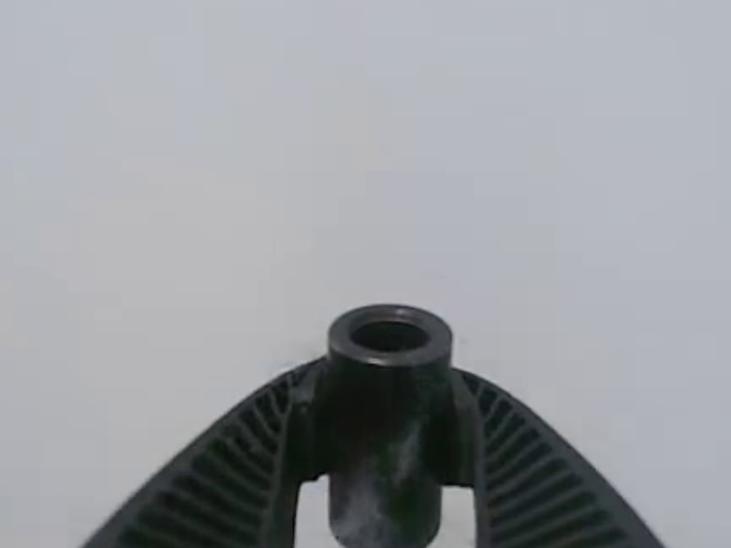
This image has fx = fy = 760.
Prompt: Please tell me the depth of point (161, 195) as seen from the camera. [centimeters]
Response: 31.6 cm

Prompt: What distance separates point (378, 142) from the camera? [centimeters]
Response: 30.5 cm

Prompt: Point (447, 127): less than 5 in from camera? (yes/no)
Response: No

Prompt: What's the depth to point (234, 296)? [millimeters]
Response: 327 mm

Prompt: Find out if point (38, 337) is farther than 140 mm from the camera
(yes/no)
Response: Yes

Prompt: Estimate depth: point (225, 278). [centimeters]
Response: 32.6 cm

